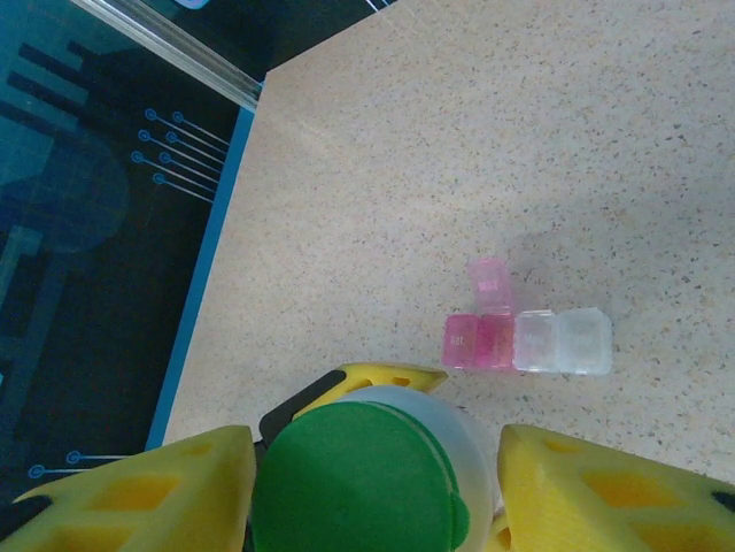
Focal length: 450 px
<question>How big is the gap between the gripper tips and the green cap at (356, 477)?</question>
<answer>0.5 inches</answer>
